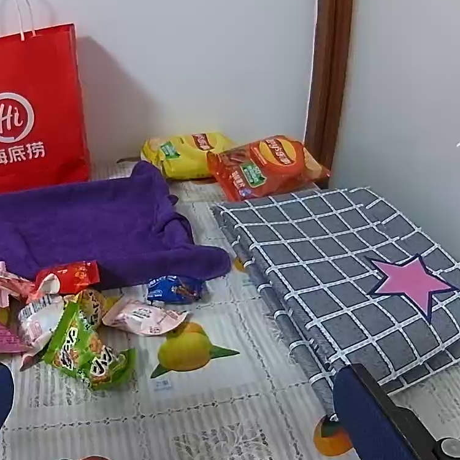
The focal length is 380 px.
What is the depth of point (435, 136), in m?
0.46
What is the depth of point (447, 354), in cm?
31.5
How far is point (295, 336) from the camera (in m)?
0.35
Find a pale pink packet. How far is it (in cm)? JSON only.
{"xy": [134, 316], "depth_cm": 36.9}
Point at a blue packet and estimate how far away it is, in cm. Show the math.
Position in the image: (167, 288)
Edge pixels: (148, 287), (202, 291)
Size in pixels = √((202 − 148)² + (291 − 287)²) = 54 px
Physical size ≈ 5.9 cm
Distance from the camera = focal length × physical size / size in pixels = 380 × 5.9 / 54 = 41.5 cm
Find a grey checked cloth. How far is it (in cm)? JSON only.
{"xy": [307, 246], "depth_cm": 44.2}
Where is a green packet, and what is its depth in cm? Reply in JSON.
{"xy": [75, 349], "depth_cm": 31.0}
